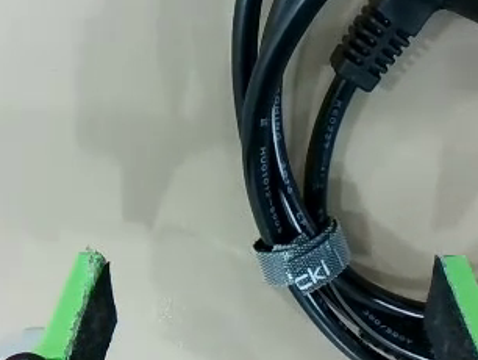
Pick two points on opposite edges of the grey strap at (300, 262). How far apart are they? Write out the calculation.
Physical size ≈ 2.4 cm
Opposite edges: (264, 275), (346, 247)
Apparent size = √((346 - 264)² + (275 - 247)²) = 87 px
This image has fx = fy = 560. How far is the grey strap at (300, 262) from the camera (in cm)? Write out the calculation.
Depth = focal length × physical size / apparent size = 560 × 2.4 / 87 = 15.4 cm
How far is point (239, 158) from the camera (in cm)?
16.1
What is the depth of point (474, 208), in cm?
16.2
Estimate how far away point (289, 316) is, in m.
0.17
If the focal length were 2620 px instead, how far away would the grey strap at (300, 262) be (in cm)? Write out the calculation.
Depth = focal length × physical size / apparent size = 2620 × 2.4 / 87 = 72.3 cm
